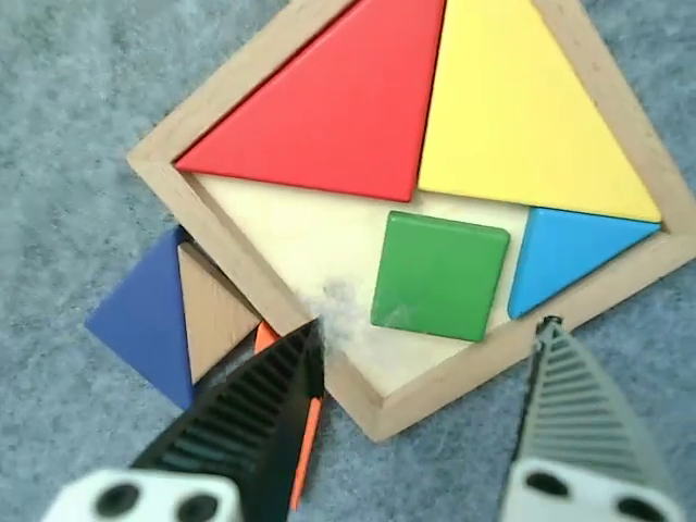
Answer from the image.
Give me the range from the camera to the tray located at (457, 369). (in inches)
About 6 in.
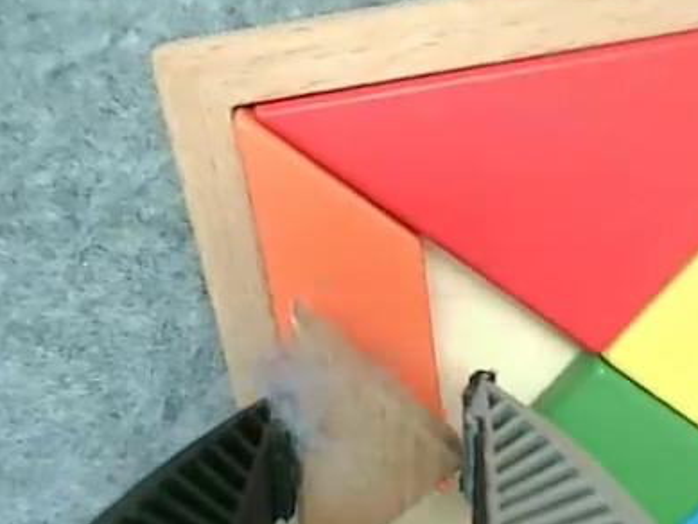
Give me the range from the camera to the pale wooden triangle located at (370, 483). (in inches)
About 5 in.
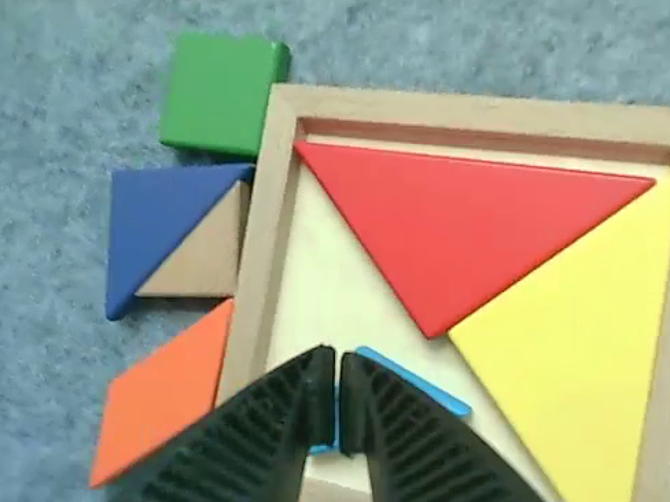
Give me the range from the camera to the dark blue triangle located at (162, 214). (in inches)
About 7 in.
